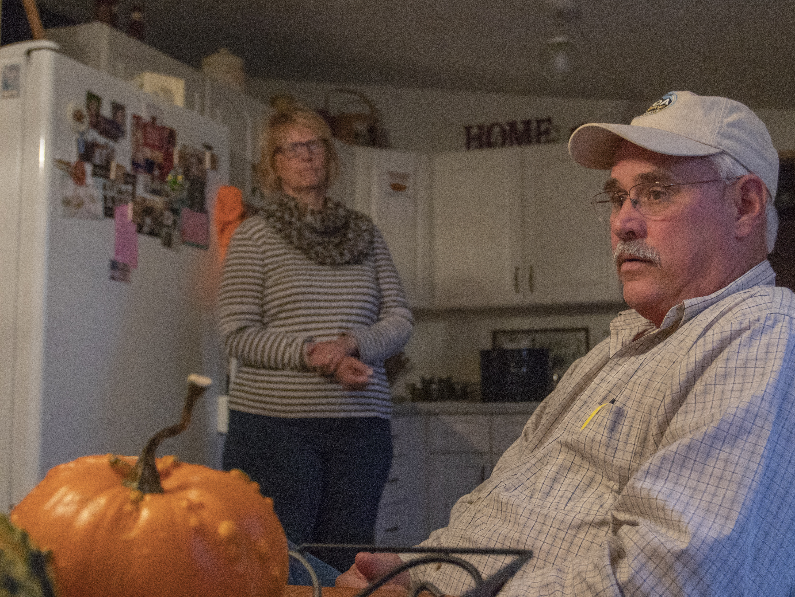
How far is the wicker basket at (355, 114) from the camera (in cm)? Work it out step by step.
Opposite edges: (322, 115), (381, 116)
Actual span ≈ 29.5 cm
Span in pixels = √((381 − 322)² + (116 − 115)²) = 59 px
Focal length ≈ 820 px
Distance from the camera = focal length × actual span ÷ span in pixels = 820 × 29.5 ÷ 59 = 410.0 cm
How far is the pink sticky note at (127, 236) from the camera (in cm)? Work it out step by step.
Opposite edges: (130, 203), (130, 268)
Actual span ≈ 17.0 cm
Span in pixels = 268 − 203 = 65 px
Distance from the camera = focal length × actual span ÷ span in pixels = 820 × 17.0 ÷ 65 = 214.5 cm
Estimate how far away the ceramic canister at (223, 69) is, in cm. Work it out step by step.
Opposite edges: (201, 60), (245, 82)
Actual span ≈ 19.8 cm
Span in pixels = √((245 − 201)² + (82 − 60)²) = 49 px
Distance from the camera = focal length × actual span ÷ span in pixels = 820 × 19.8 ÷ 49 = 331.3 cm
